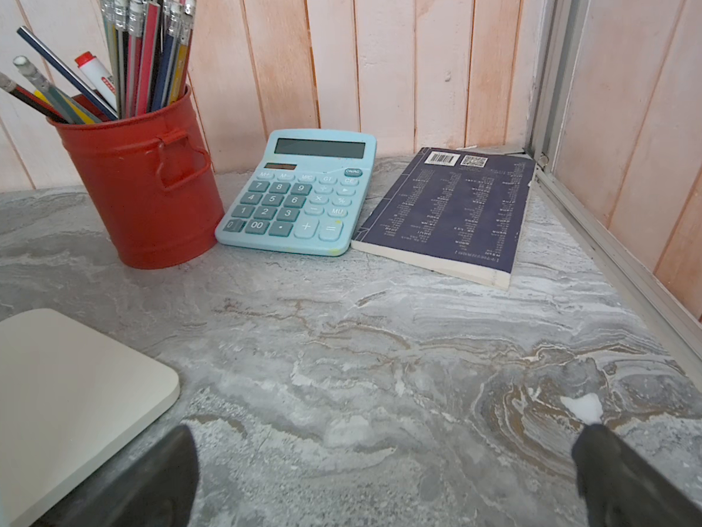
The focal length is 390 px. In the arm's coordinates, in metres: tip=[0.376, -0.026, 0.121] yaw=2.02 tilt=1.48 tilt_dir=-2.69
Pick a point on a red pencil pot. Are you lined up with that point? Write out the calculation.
Red pencil pot: at (143, 163)
Going straight down, the gripper lands: below the image
Offset right in the image ≈ -0.186 m
Offset up in the image ≈ 0.212 m
Image right, in the arm's axes = (cos(yaw), sin(yaw)) = (cos(2.02), sin(2.02)) = (-0.434, 0.901)
Image up, in the arm's axes = (-sin(yaw), cos(yaw)) = (-0.901, -0.434)
Move = offset right × image right + offset up × image up = -0.186 × (-0.434, 0.901) + 0.212 × (-0.901, -0.434) = (-0.110, -0.260) m
New position = tip + move = (0.376, -0.026) + (-0.110, -0.260) = (0.266, -0.286) m
Length of the move = √((-0.110)² + (-0.260)²) = 0.282 m
Lined up (within 0.02 m)? 0.282 ≥ 0.02, so no
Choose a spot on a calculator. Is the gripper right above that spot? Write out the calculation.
Calculator: at (295, 209)
Going straight down, the gripper lands: below the image
Offset right in the image ≈ -0.096 m
Offset up in the image ≈ 0.257 m
Image right, in the arm's axes = (cos(yaw), sin(yaw)) = (cos(2.02), sin(2.02)) = (-0.434, 0.901)
Image up, in the arm's axes = (-sin(yaw), cos(yaw)) = (-0.901, -0.434)
Move = offset right × image right + offset up × image up = -0.096 × (-0.434, 0.901) + 0.257 × (-0.901, -0.434) = (-0.190, -0.198) m
New position = tip + move = (0.376, -0.026) + (-0.190, -0.198) = (0.186, -0.224) m
Length of the move = √((-0.190)² + (-0.198)²) = 0.274 m
Lined up (within 0.02 m)? 0.274 ≥ 0.02, so no
